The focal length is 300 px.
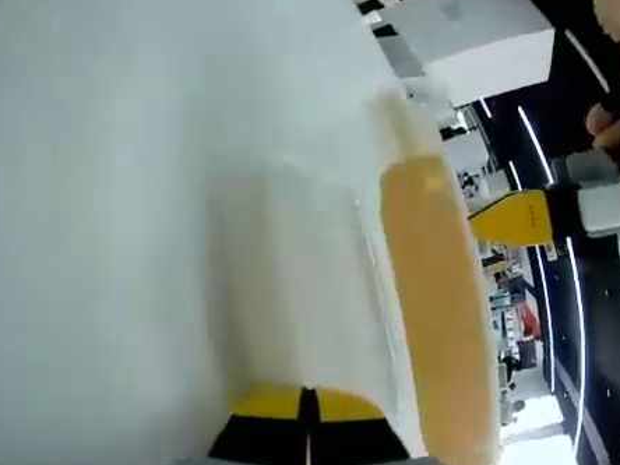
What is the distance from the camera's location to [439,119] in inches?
95.32

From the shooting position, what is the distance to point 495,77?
251.4 centimetres

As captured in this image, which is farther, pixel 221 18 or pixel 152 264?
pixel 221 18

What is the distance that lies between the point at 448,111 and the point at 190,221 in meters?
2.856

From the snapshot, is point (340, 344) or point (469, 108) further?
point (469, 108)

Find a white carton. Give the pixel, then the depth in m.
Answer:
[468,38], 2.131 m

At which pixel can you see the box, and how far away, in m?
(330, 277), 0.162 m

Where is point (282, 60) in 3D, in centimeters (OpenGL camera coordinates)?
(-2.1, 13.3, -19.8)

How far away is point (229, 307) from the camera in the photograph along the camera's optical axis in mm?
98

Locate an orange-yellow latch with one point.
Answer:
[441,324]

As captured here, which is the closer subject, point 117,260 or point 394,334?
point 117,260

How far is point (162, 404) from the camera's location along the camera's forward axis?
65mm

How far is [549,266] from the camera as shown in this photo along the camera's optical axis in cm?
452.0

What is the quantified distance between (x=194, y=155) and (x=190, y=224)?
0.029m

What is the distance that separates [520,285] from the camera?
4736 millimetres

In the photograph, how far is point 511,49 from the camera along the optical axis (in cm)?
203.5

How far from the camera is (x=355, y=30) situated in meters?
0.635

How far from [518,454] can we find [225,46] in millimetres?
6103

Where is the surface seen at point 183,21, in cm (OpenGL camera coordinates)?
(-6.6, 11.4, -11.6)

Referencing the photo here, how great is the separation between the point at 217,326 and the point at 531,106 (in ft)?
18.129
